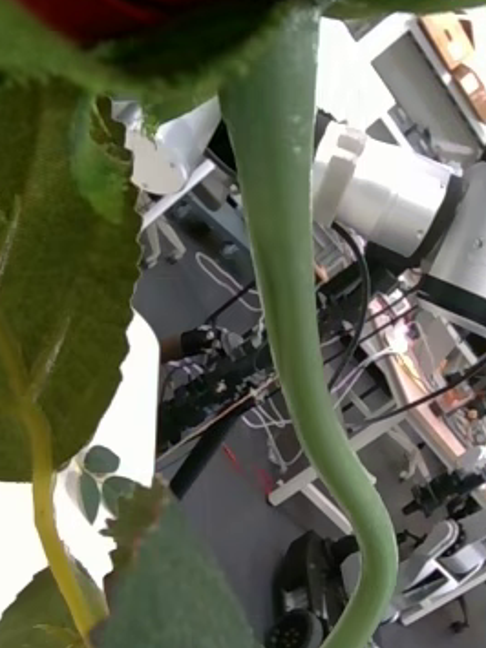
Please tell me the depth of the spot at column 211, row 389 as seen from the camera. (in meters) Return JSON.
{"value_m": 1.012}
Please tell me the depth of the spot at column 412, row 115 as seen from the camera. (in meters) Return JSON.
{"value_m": 4.885}
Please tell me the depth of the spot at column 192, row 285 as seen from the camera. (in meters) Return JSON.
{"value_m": 3.963}
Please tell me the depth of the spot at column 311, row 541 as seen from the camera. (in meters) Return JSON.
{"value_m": 2.556}
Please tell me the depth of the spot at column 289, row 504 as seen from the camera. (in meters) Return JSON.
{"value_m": 3.008}
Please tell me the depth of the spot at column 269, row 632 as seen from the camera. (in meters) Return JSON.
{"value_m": 2.229}
